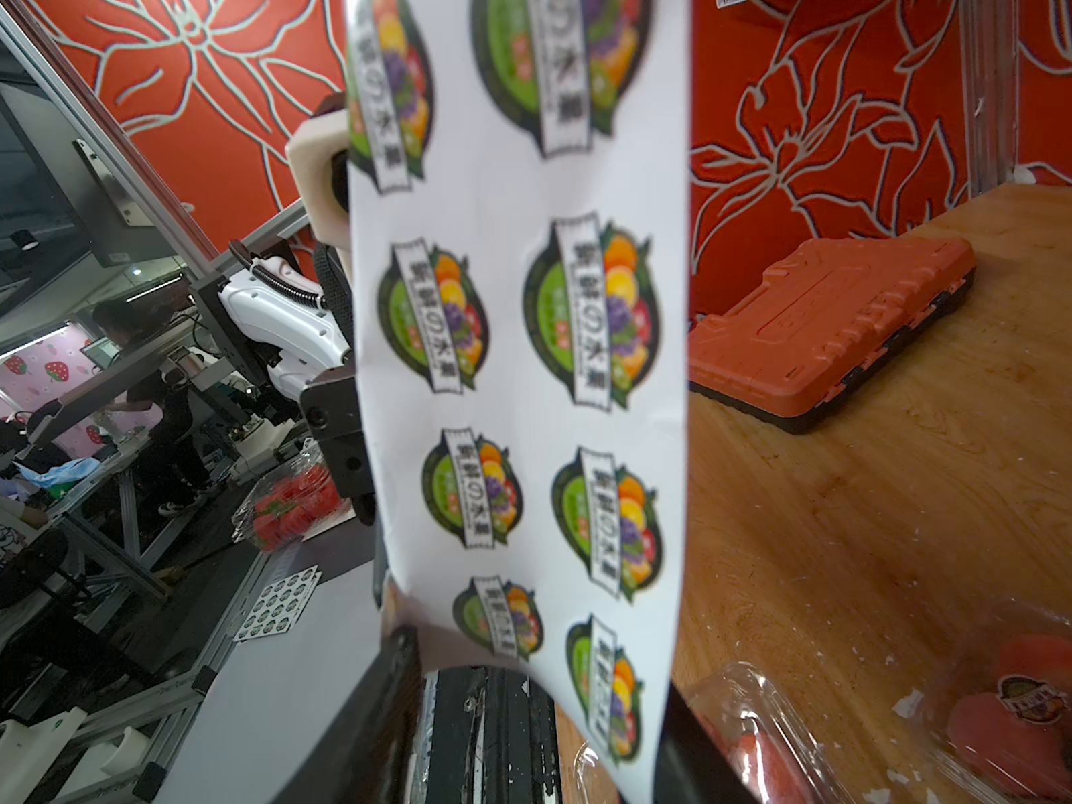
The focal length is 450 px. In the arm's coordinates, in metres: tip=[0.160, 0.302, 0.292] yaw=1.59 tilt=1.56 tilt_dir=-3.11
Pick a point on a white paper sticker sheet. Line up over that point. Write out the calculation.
White paper sticker sheet: pixel (512, 418)
Spot straight below the gripper: (517, 648)
Offset right in the image: about 0.022 m
Offset up in the image: about 0.005 m
Image right, in the arm's axes = (cos(yaw), sin(yaw)) = (cos(1.59), sin(1.59)) = (-0.019, 1.000)
Image up, in the arm's axes = (-sin(yaw), cos(yaw)) = (-1.000, -0.019)
Move = offset right * image right + offset up * image up = 0.022 * (-0.019, 1.000) + 0.005 * (-1.000, -0.019) = (-0.005, 0.022) m
New position = tip + move = (0.160, 0.302) + (-0.005, 0.022) = (0.155, 0.324) m
Distance to move = sqrt((-0.005)^2 + 0.022^2) = 0.023 m
Lined up already (within 0.02 m)? 0.023 >= 0.02, so no
